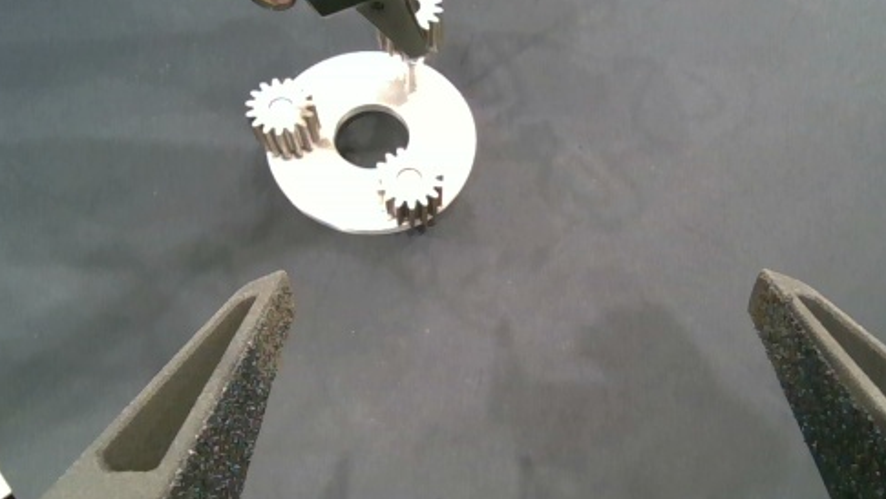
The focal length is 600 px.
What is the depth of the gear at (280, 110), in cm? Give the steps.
True span ≈ 4.6 cm
Edge pixels: (270, 85), (300, 156)
Apparent span = sqrt((300 - 270)^2 + (156 - 85)^2) = 77 px
Depth = focal length * true span / apparent span = 600 * 4.6 / 77 = 35.8 cm
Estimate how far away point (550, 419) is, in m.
0.353
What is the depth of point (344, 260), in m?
0.373
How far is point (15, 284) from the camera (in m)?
0.355
